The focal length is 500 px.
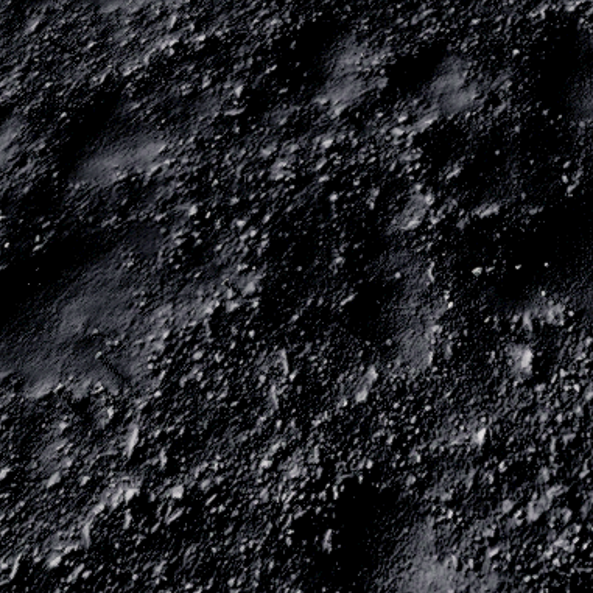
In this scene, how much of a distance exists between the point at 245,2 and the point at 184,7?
66 centimetres

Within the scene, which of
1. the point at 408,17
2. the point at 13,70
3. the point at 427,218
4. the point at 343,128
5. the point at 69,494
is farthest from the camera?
the point at 13,70

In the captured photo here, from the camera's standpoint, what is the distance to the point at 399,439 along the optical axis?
311cm

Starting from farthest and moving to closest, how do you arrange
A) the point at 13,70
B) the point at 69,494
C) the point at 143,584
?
1. the point at 13,70
2. the point at 69,494
3. the point at 143,584

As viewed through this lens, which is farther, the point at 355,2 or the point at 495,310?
the point at 355,2

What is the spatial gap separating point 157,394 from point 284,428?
0.90m

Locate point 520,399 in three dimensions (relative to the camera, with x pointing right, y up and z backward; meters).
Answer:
(1.37, -0.62, -3.10)

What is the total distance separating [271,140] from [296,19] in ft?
4.99

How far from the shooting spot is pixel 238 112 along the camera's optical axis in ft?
14.2

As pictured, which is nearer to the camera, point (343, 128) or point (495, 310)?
point (495, 310)

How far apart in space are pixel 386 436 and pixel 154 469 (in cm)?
147

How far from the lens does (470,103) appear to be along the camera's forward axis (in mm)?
4040

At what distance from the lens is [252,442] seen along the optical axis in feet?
10.6

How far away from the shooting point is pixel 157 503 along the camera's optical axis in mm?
3155

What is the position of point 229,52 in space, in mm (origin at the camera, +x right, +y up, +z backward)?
(-648, 2373, -4660)

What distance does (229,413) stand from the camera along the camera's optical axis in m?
3.31

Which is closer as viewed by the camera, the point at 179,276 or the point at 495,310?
the point at 495,310

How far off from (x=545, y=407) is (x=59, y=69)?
5.26 meters

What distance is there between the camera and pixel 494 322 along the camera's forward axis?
3295mm

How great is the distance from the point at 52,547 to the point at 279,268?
226 centimetres

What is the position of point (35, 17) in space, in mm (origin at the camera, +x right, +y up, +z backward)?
(-2907, 3106, -5325)

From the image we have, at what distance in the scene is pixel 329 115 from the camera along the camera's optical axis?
13.7 ft

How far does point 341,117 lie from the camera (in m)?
4.16
